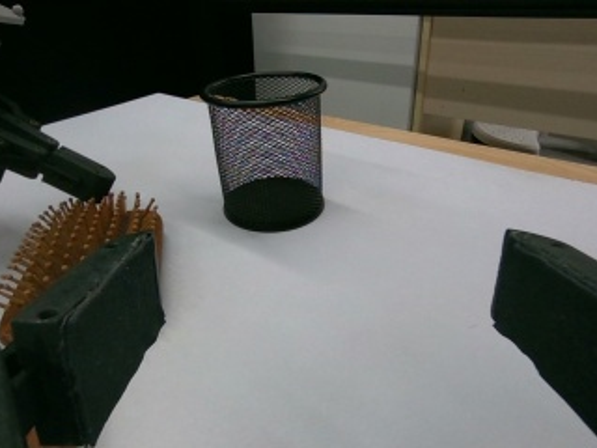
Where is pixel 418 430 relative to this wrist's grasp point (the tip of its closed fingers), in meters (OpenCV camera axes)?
(0.043, 0.080, 0.058)

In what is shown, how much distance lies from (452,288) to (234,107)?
17.6 centimetres

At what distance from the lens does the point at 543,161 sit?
1.435 ft

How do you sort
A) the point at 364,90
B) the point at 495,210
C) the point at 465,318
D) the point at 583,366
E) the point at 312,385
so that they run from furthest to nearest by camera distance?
1. the point at 364,90
2. the point at 495,210
3. the point at 465,318
4. the point at 312,385
5. the point at 583,366

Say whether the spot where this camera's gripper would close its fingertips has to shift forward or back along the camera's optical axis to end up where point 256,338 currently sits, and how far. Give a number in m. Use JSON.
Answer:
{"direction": "forward", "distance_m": 0.104}

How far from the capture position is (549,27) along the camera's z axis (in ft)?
3.777

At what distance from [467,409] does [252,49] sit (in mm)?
1740

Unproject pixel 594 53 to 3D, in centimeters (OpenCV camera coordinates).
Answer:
(81.5, -47.1, 112.2)

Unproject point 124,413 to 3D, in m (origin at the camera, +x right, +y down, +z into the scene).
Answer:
(-0.079, 0.086, 0.181)

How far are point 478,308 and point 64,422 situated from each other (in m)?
0.217

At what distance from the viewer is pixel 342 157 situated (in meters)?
0.420

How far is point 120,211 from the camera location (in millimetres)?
271

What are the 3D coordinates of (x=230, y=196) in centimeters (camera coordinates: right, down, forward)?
(-5.2, -2.0, 30.7)

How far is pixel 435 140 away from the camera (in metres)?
0.505

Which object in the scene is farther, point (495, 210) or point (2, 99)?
point (495, 210)

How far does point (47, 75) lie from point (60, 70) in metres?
0.038

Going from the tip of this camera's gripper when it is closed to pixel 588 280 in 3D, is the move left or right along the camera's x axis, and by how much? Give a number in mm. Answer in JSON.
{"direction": "right", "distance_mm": 44}

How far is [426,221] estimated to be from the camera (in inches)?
12.21

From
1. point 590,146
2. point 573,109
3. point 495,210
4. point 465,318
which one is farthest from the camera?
point 590,146

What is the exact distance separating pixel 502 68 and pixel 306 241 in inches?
50.16

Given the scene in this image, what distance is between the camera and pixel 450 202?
33.2cm

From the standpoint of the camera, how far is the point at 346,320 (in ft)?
0.740

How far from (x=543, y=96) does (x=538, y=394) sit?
133.3 centimetres

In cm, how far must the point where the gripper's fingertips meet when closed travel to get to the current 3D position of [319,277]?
14.9

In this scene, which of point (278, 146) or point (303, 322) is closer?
point (303, 322)

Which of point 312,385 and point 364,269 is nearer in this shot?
point 312,385

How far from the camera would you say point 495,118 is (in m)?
1.369
